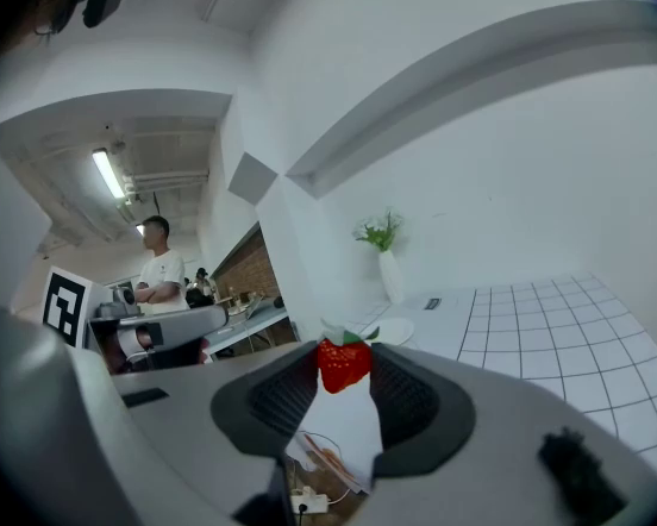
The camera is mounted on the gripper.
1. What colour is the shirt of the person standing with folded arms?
The shirt is white.
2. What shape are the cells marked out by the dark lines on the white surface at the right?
Squares
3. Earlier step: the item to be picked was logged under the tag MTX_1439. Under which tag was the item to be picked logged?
MTX_1439
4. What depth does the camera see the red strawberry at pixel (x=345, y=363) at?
Around 10.1 cm.
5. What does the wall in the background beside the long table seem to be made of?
It seems to be made of brown brick.
